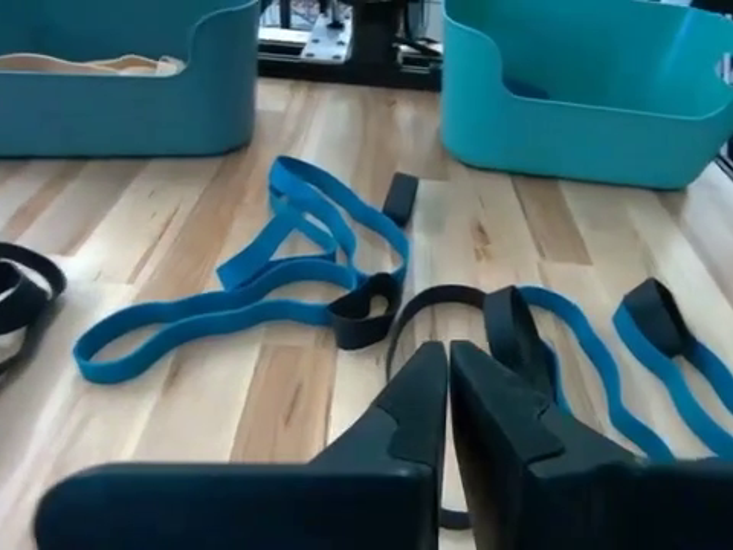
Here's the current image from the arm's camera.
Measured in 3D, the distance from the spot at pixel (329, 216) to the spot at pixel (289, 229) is 0.029 meters.
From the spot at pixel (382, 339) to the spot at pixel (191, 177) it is 0.228 meters.
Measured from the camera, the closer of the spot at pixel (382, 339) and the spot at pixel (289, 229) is the spot at pixel (382, 339).
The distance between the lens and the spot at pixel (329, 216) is 0.356 meters.
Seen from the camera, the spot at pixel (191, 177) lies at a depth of 0.413 meters.
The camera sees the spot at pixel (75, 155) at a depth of 0.419 meters.
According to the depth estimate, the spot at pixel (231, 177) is 0.416 meters from the camera.
